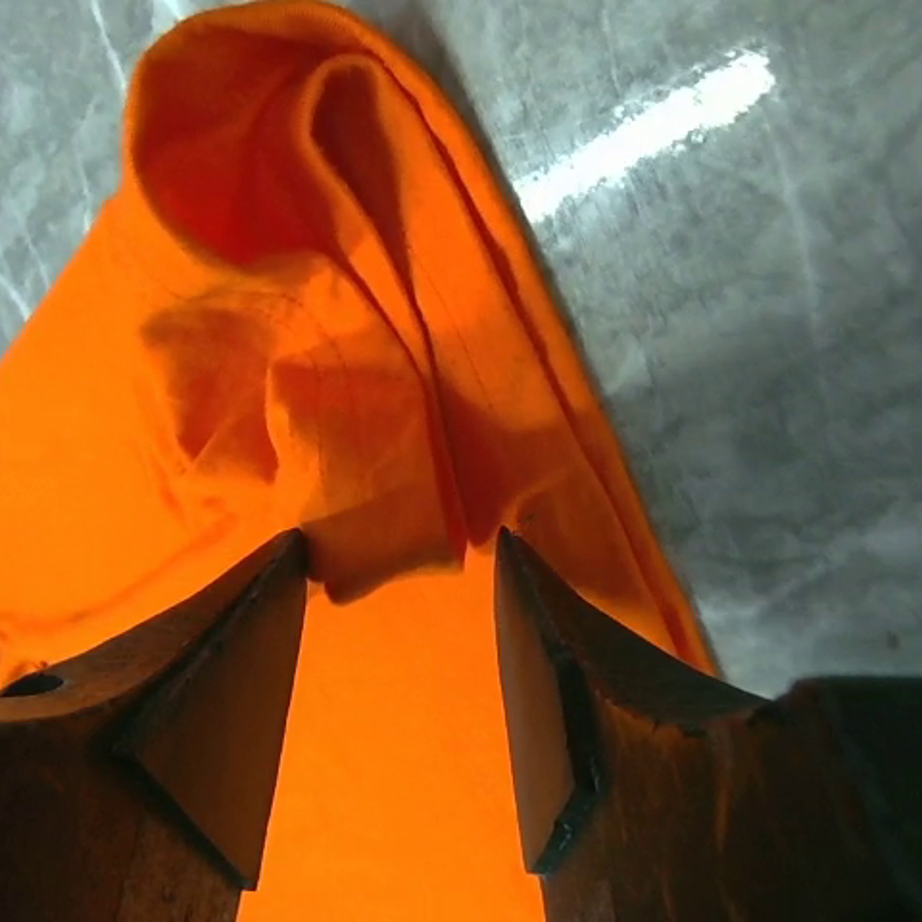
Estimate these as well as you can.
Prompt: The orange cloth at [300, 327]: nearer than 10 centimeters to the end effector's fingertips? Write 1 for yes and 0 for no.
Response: 1

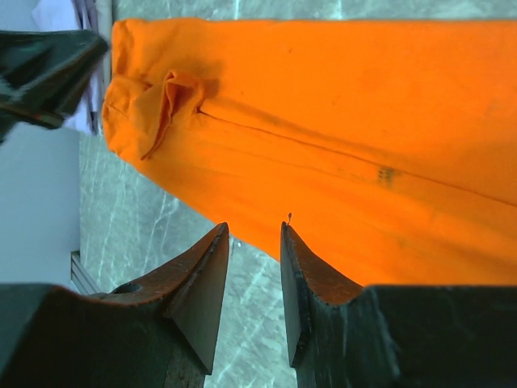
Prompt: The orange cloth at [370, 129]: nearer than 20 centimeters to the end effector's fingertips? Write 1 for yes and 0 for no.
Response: 1

